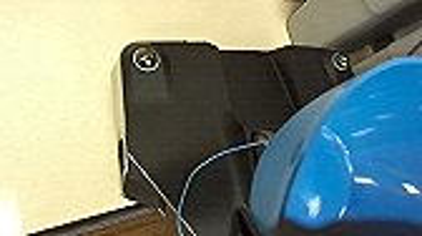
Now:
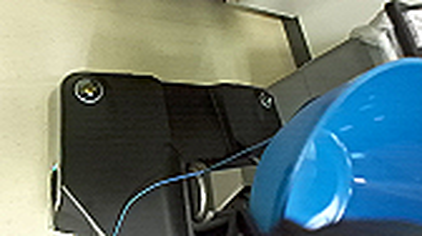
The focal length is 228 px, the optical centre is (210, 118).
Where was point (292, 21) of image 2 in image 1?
out of view
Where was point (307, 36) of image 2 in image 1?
out of view
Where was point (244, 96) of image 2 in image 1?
[314, 59]
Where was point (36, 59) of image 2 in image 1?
[100, 40]
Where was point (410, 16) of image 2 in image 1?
out of view
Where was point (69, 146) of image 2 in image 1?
[131, 116]
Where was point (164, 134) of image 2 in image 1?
[224, 102]
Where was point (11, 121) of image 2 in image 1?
[84, 100]
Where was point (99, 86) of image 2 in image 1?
[156, 54]
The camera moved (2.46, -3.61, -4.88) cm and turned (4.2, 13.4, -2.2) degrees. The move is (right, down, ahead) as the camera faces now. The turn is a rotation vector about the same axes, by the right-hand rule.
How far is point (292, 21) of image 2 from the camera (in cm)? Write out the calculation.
Same point in image 1: out of view, so can't triangulate
Depth ≈ 145.4 cm
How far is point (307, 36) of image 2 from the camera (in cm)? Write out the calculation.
Same point in image 1: out of view, so can't triangulate
Depth ≈ 141.6 cm
